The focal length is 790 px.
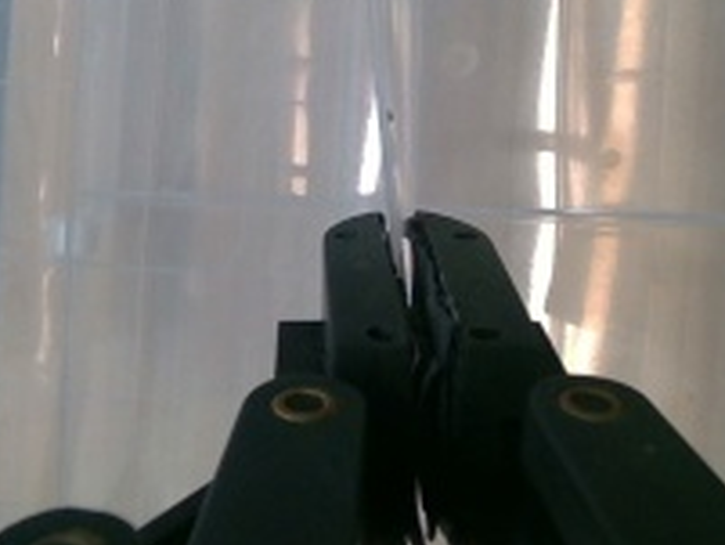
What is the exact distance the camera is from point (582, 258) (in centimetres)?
28.2

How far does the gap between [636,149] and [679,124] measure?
16 mm

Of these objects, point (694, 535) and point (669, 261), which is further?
point (669, 261)

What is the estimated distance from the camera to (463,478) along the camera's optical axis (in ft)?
0.273

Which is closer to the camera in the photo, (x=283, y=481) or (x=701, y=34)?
(x=283, y=481)

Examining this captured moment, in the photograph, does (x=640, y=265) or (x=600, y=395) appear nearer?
(x=600, y=395)

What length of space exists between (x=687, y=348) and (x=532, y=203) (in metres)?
0.072

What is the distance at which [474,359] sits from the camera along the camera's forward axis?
81mm

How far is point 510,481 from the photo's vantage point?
8.3 centimetres

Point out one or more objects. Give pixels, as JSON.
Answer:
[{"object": "lid", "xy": [149, 73]}]

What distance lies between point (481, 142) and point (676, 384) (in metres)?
0.107

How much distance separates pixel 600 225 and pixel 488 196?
0.040m

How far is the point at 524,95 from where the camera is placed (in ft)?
0.925

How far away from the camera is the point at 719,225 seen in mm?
267

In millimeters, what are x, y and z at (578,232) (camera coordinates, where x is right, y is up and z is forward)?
(76, 14, 282)

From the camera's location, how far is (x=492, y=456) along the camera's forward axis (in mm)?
83

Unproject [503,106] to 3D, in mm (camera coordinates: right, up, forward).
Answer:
(51, 60, 284)

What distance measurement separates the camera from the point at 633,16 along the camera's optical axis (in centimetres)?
27.0
